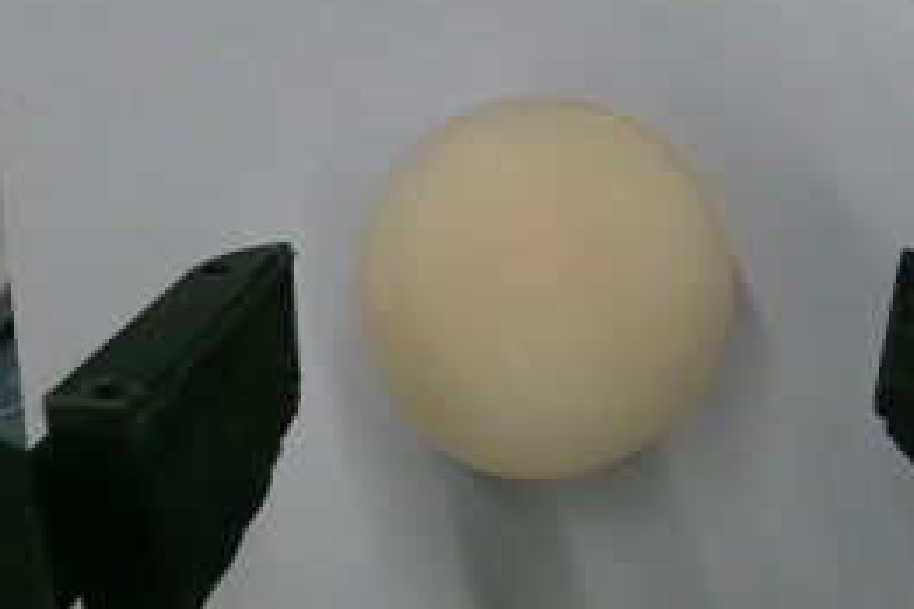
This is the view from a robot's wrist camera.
1. is the round cream soap bar over 8.9 cm wide
Write 1 for yes and 0 for no.
0
2. What's the z-distance of the round cream soap bar from the camera?
approx. 12.1 cm
